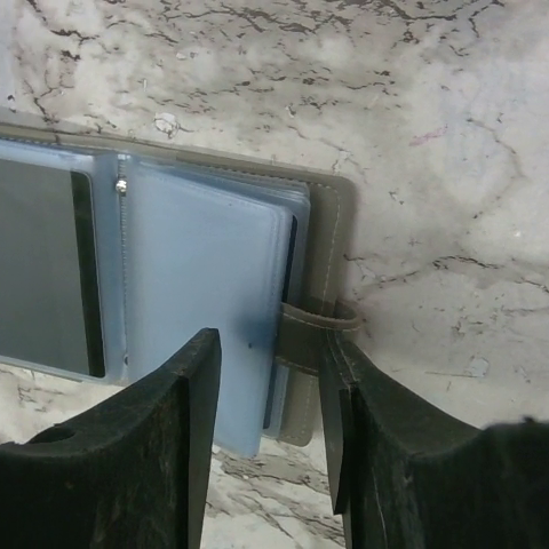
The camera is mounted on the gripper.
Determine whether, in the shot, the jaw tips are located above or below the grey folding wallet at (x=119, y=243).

below

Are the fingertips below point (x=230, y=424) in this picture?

nope

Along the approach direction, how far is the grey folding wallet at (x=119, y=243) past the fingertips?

4 cm

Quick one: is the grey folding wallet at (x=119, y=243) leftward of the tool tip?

yep

